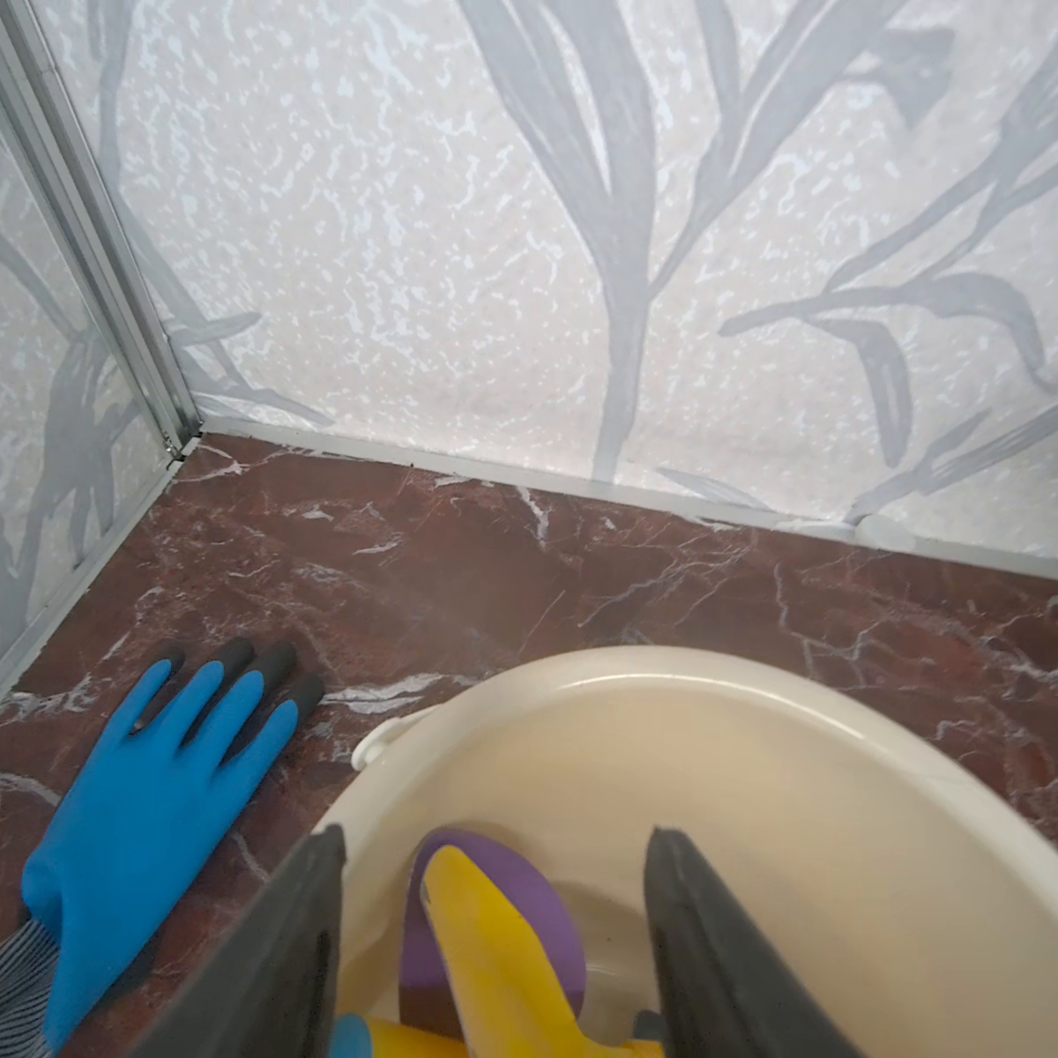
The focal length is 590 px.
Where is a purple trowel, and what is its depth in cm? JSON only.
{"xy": [427, 997], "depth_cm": 16.3}
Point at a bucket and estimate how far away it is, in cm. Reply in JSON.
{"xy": [949, 938], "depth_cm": 16.6}
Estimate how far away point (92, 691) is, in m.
0.36
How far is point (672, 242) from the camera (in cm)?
37.0
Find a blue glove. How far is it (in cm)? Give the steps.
Location: (156, 799)
Edges: (75, 782), (200, 869)
Size in the image = √((200 − 75)² + (869 − 782)²) = 152 px
Real size ≈ 7.8 cm
Distance from the camera = focal length × real size / size in the image = 590 × 7.8 / 152 = 30.3 cm
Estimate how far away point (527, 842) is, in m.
0.21
